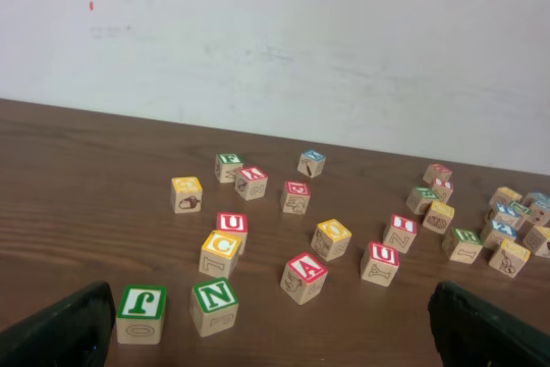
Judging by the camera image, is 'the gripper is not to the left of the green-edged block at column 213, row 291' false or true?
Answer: true
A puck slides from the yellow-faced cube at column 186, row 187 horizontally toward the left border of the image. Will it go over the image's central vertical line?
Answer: no
